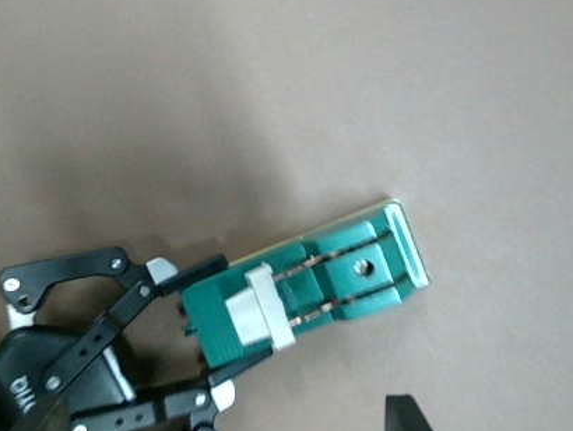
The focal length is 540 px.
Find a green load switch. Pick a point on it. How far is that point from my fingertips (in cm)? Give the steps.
Where the fingertips would meet: pixel (227, 413), depth ≈ 16.4 cm
Green load switch: pixel (354, 266), depth ≈ 25.1 cm
Forward = object depth − fingertip depth = 25.1 − 16.4 = 8.7 cm
Right of the fingertips ≈ 5.3 cm
Down from the fingertips ≈ -3.6 cm
Distance = √(forward² + right² + down²) = √(8.7² + 5.3² + (-3.6)²) = 10.8 cm
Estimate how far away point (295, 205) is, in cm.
29.8
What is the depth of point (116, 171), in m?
0.305
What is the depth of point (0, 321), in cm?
31.3
